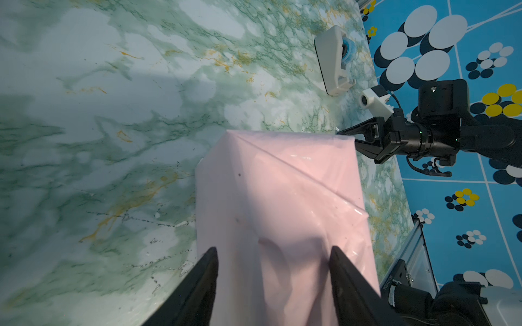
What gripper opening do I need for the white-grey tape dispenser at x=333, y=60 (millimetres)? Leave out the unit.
66
